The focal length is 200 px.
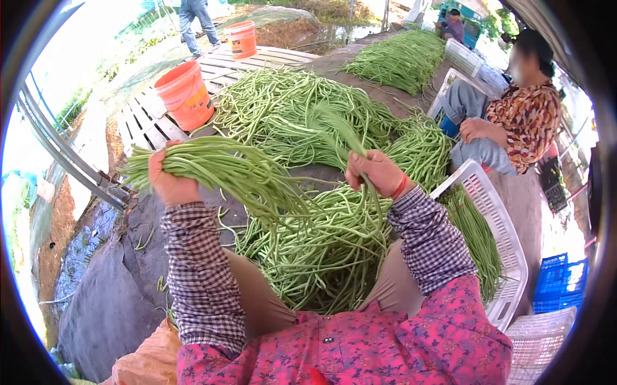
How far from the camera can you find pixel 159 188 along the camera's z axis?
231mm

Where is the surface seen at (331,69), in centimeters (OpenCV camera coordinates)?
(22.2, -94.9, 131.7)

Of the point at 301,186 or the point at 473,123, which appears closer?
the point at 473,123

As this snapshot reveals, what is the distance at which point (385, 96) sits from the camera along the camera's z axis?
1162mm

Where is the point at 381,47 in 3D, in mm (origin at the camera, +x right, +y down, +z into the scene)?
(673, -1237, 1268)

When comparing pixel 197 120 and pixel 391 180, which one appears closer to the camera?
pixel 391 180

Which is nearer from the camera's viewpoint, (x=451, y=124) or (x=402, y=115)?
(x=451, y=124)

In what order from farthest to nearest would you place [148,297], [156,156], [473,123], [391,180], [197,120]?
[197,120]
[148,297]
[473,123]
[391,180]
[156,156]

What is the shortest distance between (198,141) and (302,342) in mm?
351

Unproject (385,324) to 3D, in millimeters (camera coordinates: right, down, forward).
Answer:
(130, 210, 239)

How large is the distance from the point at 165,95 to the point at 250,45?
1.213m

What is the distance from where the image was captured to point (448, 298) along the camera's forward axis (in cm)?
19.0

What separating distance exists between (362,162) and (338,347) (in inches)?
10.99

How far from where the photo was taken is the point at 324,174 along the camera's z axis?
0.832 meters

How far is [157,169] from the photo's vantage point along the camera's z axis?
0.757ft

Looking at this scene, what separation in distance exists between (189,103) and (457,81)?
1.488 metres

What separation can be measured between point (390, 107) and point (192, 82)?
3.894ft

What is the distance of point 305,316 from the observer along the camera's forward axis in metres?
0.377

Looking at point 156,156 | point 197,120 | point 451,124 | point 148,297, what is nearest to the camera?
point 156,156

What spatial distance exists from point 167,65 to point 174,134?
2.245 m

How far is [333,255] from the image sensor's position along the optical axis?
0.524 metres

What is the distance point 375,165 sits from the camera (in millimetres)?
304

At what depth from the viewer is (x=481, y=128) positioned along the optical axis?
43.5cm
